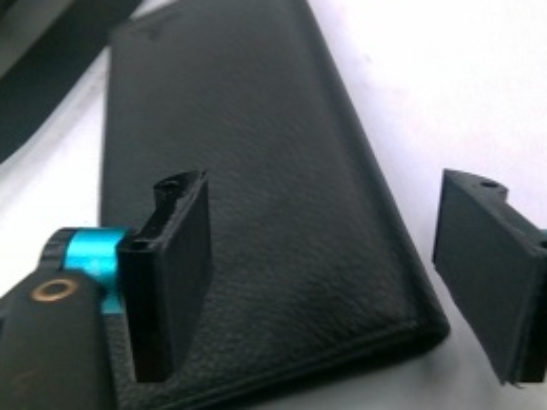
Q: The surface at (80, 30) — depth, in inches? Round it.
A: 9 inches
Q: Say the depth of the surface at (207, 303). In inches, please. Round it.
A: 5 inches
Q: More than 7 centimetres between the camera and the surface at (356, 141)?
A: yes
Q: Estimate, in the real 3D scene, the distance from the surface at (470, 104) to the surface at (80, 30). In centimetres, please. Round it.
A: 20 centimetres
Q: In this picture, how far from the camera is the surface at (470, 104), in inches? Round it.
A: 6 inches
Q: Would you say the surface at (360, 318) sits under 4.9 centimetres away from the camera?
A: no
